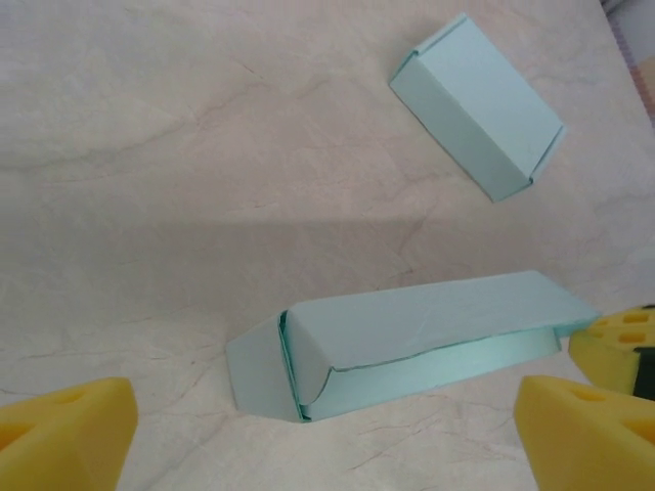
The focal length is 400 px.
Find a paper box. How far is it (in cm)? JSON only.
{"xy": [420, 343], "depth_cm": 14.6}
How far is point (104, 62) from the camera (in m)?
0.264
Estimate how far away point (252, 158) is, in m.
0.287
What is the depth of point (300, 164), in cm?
30.2
